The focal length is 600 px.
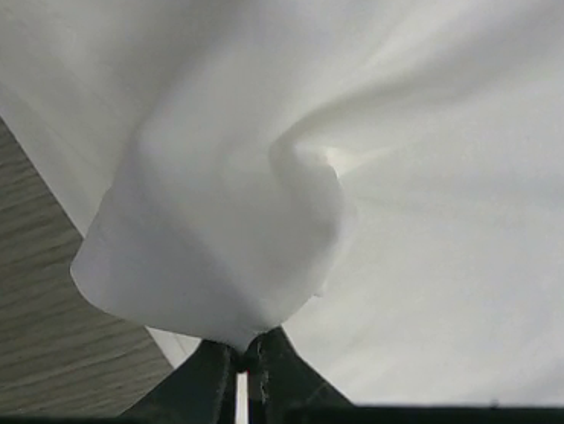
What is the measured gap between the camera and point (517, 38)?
5.43 inches

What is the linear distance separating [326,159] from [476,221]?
0.04m

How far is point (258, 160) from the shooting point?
143mm

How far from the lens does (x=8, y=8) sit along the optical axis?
0.412 feet

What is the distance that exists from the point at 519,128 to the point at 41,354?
14.1 centimetres

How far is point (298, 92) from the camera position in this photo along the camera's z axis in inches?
5.37

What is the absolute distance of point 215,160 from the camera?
0.459ft

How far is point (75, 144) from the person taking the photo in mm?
140

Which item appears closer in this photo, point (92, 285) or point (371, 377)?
point (92, 285)

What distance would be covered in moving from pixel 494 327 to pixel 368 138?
7.3cm

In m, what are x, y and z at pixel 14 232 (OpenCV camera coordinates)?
(-0.068, 0.005, 0.149)

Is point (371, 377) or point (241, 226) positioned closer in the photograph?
point (241, 226)

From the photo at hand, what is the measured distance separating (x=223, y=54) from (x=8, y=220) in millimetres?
68

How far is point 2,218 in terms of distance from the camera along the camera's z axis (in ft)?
0.48

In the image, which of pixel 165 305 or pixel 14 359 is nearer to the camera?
pixel 165 305

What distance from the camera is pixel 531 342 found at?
0.590 feet

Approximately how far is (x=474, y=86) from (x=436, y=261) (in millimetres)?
48

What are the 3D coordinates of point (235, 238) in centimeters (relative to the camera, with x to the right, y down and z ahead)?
(-1.1, 0.6, 14.2)

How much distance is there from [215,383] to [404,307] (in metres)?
0.09

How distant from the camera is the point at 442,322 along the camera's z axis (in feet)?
0.57

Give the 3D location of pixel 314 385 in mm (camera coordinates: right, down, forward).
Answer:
(5, 27, 93)
